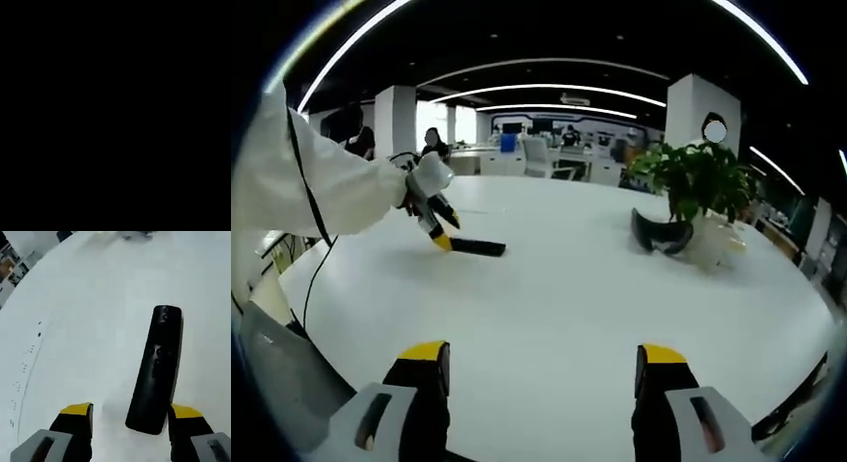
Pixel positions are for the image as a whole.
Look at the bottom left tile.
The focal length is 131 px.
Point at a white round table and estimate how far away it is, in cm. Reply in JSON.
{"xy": [225, 305], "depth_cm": 16.4}
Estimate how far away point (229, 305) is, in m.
0.162
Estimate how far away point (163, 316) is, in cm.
16.1
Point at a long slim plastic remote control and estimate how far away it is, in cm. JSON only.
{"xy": [156, 365], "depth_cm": 13.7}
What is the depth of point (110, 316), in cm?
19.8
